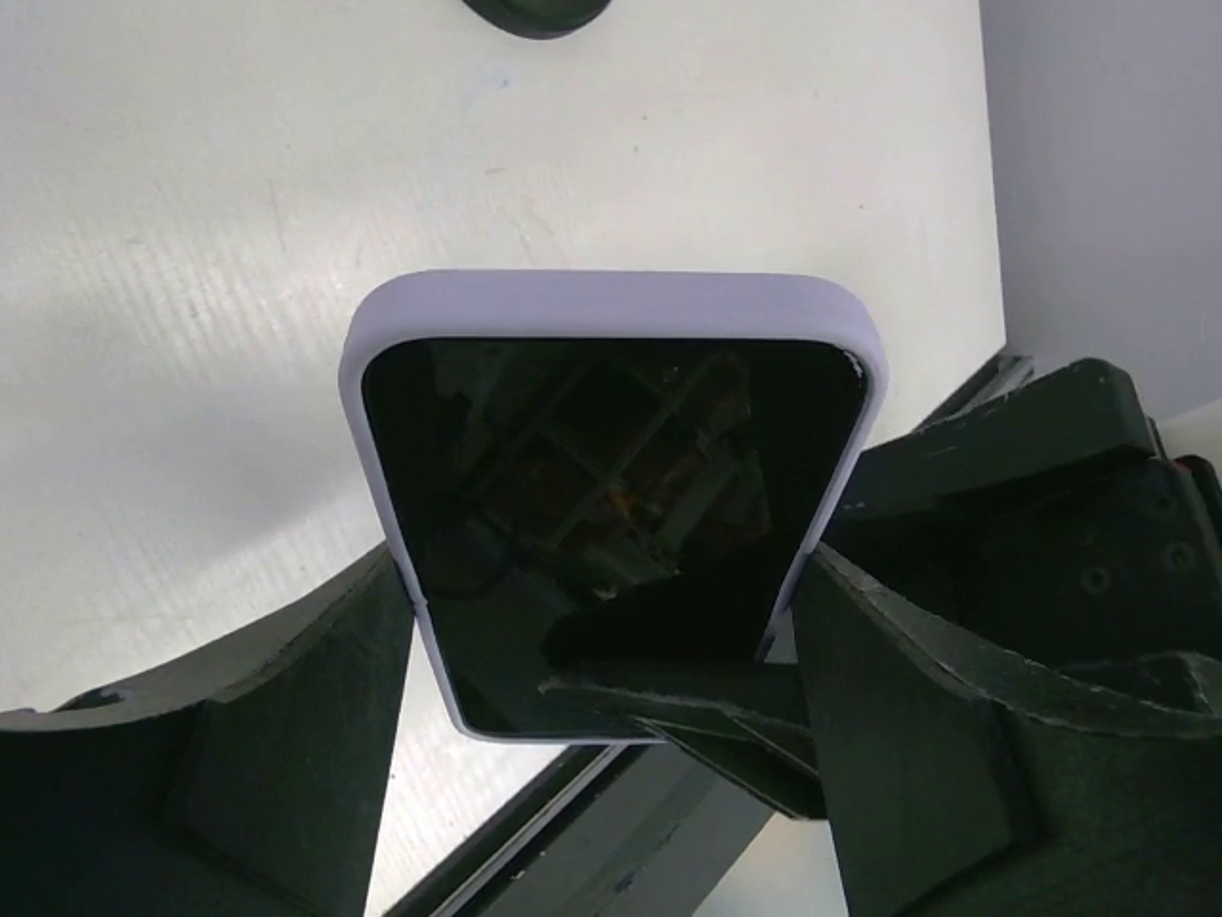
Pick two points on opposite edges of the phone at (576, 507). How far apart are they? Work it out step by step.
True size ~ 7.3 cm
Endpoints: (377, 507), (833, 507)
Apparent size = 833 - 377 = 456 px
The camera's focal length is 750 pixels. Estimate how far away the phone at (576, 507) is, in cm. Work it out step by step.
Depth = focal length * true size / apparent size = 750 * 7.3 / 456 = 12.0 cm
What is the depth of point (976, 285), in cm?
64.1
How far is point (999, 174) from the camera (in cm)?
68.6
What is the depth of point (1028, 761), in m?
0.063
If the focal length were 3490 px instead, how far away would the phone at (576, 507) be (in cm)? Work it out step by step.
Depth = focal length * true size / apparent size = 3490 * 7.3 / 456 = 55.9 cm
